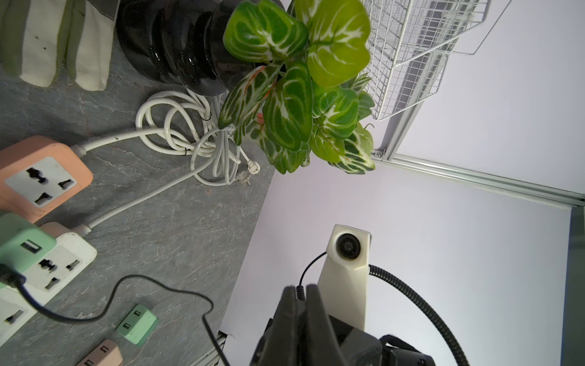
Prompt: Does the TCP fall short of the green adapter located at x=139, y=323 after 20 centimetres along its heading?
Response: no

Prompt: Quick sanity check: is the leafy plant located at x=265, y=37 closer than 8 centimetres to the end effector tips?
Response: no

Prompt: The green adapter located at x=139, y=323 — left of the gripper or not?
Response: yes

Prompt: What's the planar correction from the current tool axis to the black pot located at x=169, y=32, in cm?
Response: 12.7 centimetres left; 11.9 centimetres up

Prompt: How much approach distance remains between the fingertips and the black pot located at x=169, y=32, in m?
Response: about 0.185 metres

